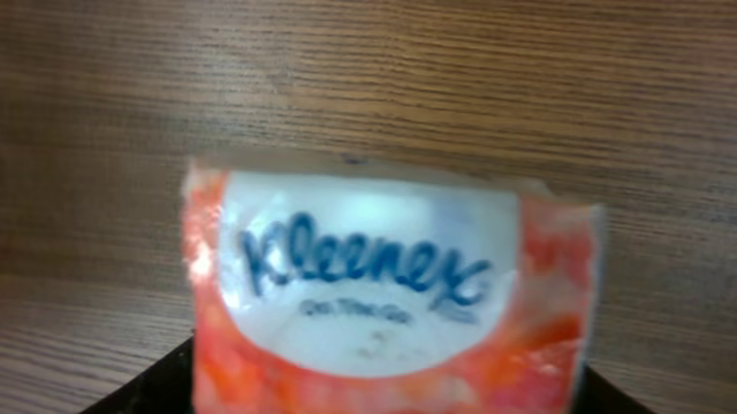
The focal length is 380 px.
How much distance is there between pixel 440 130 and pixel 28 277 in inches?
8.45

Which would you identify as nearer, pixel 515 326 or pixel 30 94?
pixel 515 326

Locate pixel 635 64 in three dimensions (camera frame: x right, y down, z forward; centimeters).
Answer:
(9.7, -5.2, 13.5)

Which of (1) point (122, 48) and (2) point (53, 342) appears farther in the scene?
(2) point (53, 342)

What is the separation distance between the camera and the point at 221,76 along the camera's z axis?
15.5 cm

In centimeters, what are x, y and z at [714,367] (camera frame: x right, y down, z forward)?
(14.1, 6.5, 15.1)

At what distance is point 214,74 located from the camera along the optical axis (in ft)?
0.51

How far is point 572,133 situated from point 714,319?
9.4 cm

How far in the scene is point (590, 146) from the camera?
14.2 centimetres

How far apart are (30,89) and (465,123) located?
0.634 ft

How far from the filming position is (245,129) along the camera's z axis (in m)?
0.16

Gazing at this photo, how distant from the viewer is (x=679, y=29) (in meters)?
0.13

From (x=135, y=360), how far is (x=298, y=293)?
0.18 metres

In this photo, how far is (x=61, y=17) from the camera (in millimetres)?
159

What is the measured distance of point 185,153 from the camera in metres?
0.16

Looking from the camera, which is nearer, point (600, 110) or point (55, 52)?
point (600, 110)

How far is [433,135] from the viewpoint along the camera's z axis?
0.488 ft
